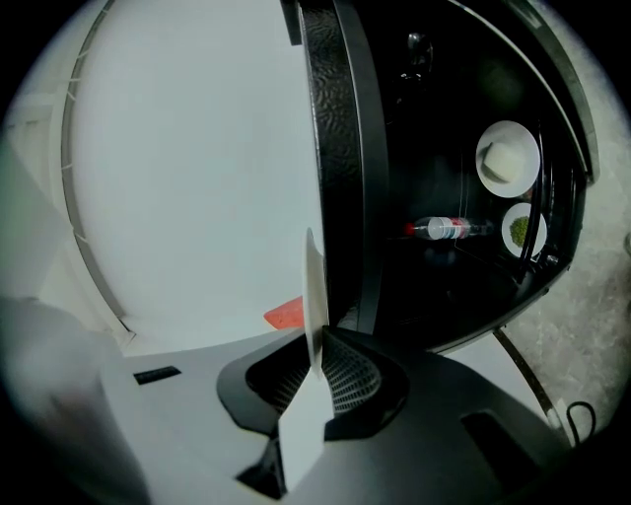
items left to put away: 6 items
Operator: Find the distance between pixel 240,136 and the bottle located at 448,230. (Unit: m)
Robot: 0.609
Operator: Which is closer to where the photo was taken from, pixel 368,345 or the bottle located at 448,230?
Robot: pixel 368,345
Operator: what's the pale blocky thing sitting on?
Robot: it's on a round white plate.
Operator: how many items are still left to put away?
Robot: there are 6 items left to put away.
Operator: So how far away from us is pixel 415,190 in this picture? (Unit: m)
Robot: 0.334
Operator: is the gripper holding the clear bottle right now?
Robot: no, the gripper isn't touching the bottle.
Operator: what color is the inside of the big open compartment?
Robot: the inside of the compartment is black.
